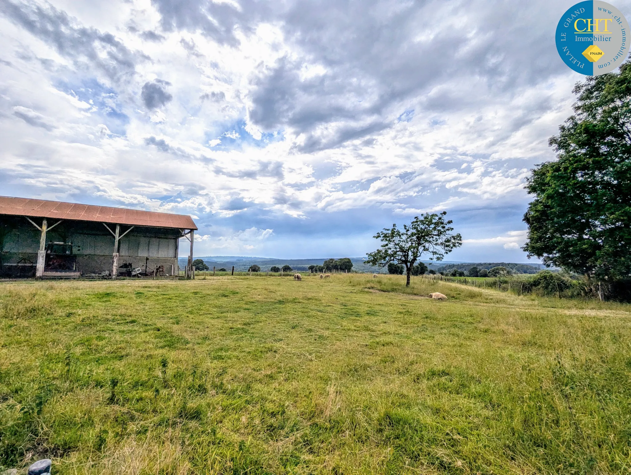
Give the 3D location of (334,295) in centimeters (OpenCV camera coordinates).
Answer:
(123, 385, 1645)

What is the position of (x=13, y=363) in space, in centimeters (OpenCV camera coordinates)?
(-546, 228, 450)

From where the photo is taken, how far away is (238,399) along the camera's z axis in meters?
3.97

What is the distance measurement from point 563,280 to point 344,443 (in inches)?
1074

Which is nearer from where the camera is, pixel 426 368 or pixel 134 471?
pixel 134 471

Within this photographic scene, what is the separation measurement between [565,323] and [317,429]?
10.3 m

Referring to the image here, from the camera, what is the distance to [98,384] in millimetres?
4145

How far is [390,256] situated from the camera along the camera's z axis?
81.1 feet

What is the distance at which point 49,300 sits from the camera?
8.70 metres

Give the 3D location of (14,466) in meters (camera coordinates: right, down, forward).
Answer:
(-3.08, 2.35, 2.55)

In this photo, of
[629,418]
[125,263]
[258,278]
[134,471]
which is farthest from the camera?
[258,278]

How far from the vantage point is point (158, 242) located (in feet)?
82.5

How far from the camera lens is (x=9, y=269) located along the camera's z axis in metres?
19.3

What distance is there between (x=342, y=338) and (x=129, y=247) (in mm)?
24713

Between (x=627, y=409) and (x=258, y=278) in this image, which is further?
(x=258, y=278)

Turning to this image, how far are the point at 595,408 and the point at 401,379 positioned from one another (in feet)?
8.63

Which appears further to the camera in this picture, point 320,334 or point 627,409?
point 320,334

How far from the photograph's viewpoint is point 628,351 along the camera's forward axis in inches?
220

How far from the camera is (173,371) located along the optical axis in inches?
185

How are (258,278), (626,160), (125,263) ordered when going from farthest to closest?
1. (258,278)
2. (125,263)
3. (626,160)

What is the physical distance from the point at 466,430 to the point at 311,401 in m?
2.16

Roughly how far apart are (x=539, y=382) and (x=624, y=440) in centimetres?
130

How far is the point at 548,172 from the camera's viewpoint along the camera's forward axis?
19.1 m
